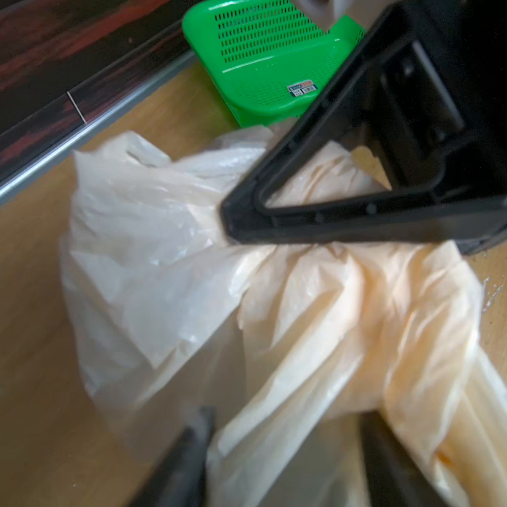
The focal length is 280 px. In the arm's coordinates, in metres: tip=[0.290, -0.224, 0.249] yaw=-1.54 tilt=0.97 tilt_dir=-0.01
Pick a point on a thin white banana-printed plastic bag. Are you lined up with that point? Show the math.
Thin white banana-printed plastic bag: pixel (298, 336)
Where the gripper would land if lowered vertically: (282, 417)
Gap right in the picture ≈ 0.004 m
Gap up in the picture ≈ 0.018 m
Picture right, in the arm's axes = (cos(yaw), sin(yaw)) = (cos(-1.54), sin(-1.54)) = (0.031, -1.000)
Picture up, in the arm's axes = (-sin(yaw), cos(yaw)) = (1.000, 0.031)
Move = gap right × picture right + gap up × picture up = 0.004 × (0.031, -1.000) + 0.018 × (1.000, 0.031) = (0.018, -0.003) m
Goal = tip + move = (0.290, -0.224) + (0.018, -0.003) = (0.308, -0.227) m
Length of the move = √(0.018² + (-0.003)²) = 0.018 m
Lined up (within 0.02 m)? 0.018 < 0.02, so yes
